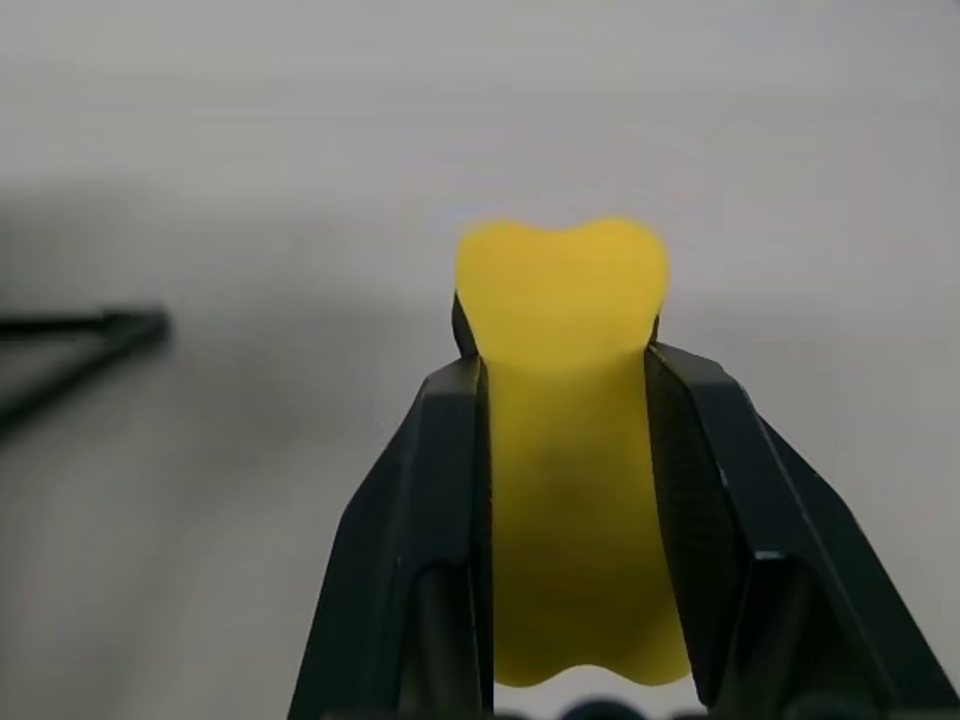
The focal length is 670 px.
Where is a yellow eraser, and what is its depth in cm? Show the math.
Position in the image: (565, 416)
Opposite edges: (560, 230), (582, 664)
Size in pixels = √((582 − 560)² + (664 − 230)²) = 435 px
True size ≈ 6.0 cm
Depth = focal length × true size / size in pixels = 670 × 6.0 / 435 = 9.2 cm
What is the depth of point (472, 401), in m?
0.076
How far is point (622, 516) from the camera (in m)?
0.089
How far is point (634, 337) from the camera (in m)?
0.097
